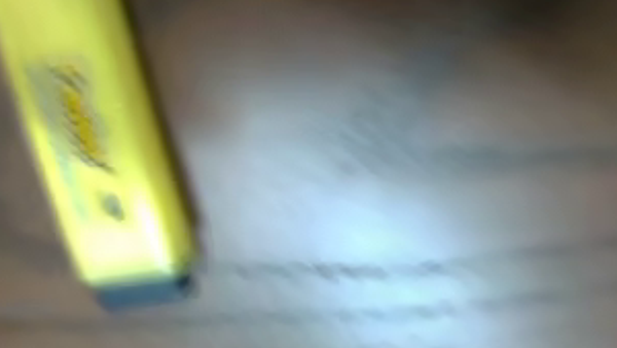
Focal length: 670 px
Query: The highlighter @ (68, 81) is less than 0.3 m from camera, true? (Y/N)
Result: Y
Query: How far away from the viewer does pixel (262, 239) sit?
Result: about 0.153 m
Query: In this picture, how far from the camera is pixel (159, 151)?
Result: about 0.139 m
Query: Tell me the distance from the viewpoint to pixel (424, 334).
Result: about 0.160 m
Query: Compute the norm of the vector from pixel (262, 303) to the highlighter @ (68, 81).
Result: about 0.068 m
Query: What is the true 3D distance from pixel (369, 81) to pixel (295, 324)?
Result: about 0.062 m
